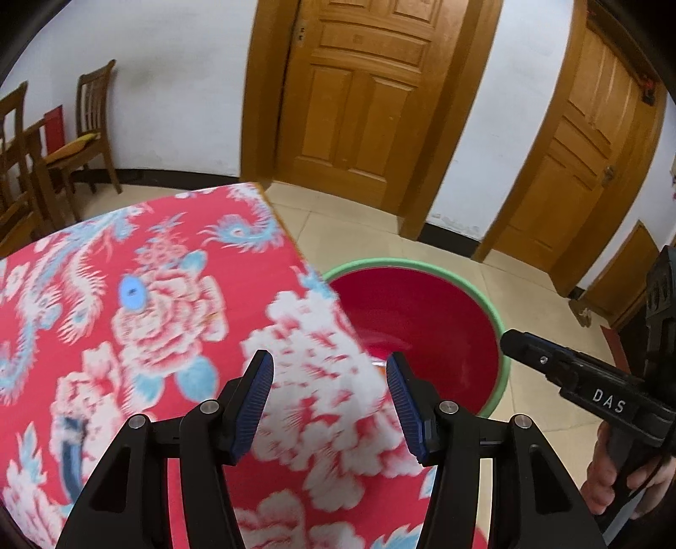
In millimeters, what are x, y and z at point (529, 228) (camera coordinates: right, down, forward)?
(1281, -396, 1308)

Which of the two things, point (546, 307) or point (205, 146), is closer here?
point (205, 146)

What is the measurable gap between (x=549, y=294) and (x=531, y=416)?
3.344ft

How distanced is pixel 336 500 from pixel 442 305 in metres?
0.291

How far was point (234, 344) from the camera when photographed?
0.632 ft

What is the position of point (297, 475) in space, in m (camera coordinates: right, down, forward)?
(-0.023, 0.121, 0.137)

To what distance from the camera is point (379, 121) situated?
1.116 metres

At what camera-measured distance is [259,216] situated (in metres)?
0.310

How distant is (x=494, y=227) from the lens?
1.171 meters

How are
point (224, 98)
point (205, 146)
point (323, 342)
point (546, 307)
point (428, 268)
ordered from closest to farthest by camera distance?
point (323, 342) → point (428, 268) → point (224, 98) → point (205, 146) → point (546, 307)

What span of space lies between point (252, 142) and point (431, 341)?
1169mm

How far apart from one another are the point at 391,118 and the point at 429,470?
1384mm

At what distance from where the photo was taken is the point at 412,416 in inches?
3.06

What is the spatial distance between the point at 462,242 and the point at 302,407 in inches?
53.91

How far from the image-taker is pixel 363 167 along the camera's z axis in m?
1.323

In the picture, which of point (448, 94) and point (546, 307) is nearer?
point (448, 94)

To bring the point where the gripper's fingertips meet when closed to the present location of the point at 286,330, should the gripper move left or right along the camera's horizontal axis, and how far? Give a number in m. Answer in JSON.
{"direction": "left", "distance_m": 0.037}

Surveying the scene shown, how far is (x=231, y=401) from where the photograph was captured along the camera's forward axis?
3.12 inches

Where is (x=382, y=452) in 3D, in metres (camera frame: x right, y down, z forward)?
(0.036, 0.116, 0.157)

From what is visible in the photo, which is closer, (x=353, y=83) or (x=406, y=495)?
(x=406, y=495)

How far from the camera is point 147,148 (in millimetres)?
1107

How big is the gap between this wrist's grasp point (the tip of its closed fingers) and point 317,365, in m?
0.070

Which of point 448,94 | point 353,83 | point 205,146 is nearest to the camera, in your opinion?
point 448,94

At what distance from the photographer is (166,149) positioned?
1.118 m

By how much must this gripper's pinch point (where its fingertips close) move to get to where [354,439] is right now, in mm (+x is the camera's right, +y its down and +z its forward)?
(16, 71, 31)

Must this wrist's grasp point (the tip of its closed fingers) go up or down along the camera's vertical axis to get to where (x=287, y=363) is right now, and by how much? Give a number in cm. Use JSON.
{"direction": "down", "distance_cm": 2.2}

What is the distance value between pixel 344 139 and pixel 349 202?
1.216 ft
